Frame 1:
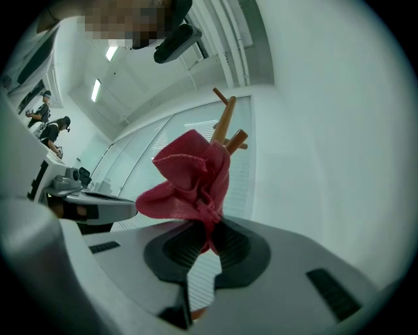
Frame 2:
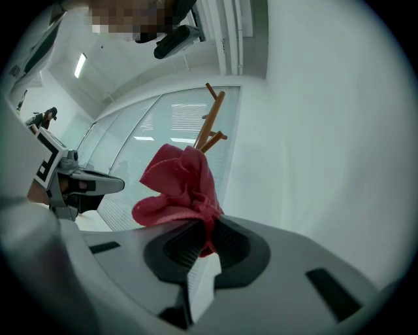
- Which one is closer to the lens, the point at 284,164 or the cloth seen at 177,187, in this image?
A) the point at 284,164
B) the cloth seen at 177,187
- B
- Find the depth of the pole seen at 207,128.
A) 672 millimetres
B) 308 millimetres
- B
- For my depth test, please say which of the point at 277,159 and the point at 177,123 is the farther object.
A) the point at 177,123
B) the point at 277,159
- A
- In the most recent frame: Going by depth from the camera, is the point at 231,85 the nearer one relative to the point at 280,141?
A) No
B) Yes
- A
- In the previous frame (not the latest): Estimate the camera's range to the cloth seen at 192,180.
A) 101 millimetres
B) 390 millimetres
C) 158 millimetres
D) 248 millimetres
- A
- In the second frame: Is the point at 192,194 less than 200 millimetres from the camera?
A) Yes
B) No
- A
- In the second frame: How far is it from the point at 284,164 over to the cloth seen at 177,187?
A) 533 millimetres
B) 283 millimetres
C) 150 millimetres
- A
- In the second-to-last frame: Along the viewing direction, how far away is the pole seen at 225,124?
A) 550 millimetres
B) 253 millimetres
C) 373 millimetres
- B
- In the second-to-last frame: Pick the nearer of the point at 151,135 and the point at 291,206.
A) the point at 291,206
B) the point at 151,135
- A
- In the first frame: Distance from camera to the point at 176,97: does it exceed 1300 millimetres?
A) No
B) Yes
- B
